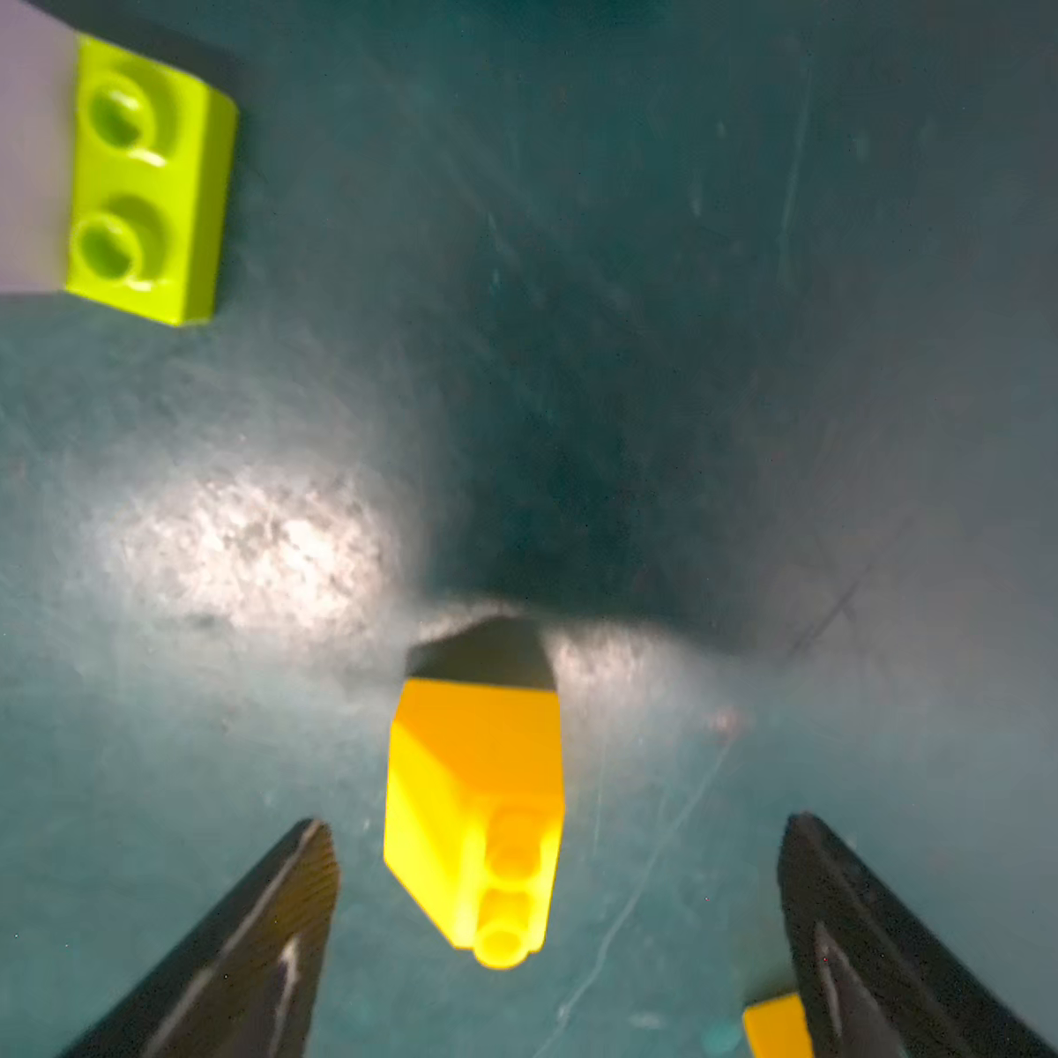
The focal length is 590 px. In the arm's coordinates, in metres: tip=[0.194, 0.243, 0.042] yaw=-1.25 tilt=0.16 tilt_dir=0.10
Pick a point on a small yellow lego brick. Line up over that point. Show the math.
Small yellow lego brick: at (158, 126)
Going straight down, the gripper lands at: (546, 860)
Error right in the picture ≈ -0.054 m
Error up in the picture ≈ 0.100 m
Picture right, in the arm's axes = (cos(yaw), sin(yaw)) = (cos(-1.25), sin(-1.25)) = (0.315, -0.949)
Picture up, in the arm's axes = (-sin(yaw), cos(yaw)) = (0.949, 0.315)
Move = error right · picture right + error up · picture up = -0.054 · (0.315, -0.949) + 0.100 · (0.949, 0.315) = (0.078, 0.083) m
New position = tip + move = (0.194, 0.243) + (0.078, 0.083) = (0.272, 0.326) m
Distance to move = √(0.078² + 0.083²) = 0.114 m
Already lined up (within 0.02 m)? 0.114 ≥ 0.02, so no
